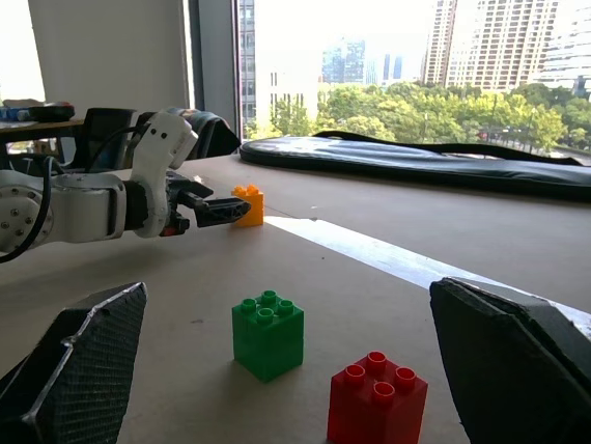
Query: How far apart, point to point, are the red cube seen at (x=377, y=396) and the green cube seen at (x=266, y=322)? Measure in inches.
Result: 3.0
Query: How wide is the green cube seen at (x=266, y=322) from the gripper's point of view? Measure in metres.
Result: 0.041
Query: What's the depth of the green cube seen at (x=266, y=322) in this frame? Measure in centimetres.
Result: 22.3
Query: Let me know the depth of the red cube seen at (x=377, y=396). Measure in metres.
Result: 0.163
